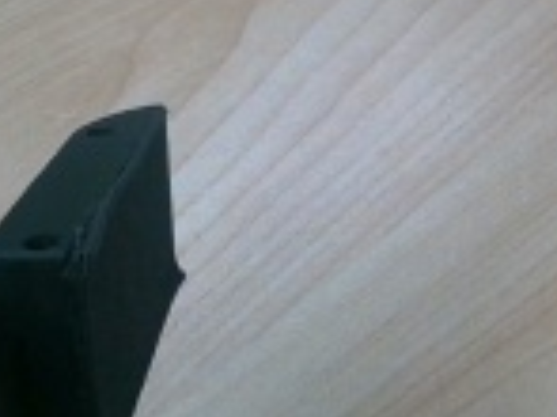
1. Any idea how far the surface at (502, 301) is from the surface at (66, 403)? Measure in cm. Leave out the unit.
11.2
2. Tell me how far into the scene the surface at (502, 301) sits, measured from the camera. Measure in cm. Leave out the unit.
16.9
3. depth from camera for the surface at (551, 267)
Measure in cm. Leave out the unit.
17.2
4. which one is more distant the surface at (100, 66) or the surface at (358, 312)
surface at (100, 66)
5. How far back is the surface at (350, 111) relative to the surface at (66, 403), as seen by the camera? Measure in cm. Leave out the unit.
11.7
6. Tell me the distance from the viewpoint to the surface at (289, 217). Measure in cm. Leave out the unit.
18.3
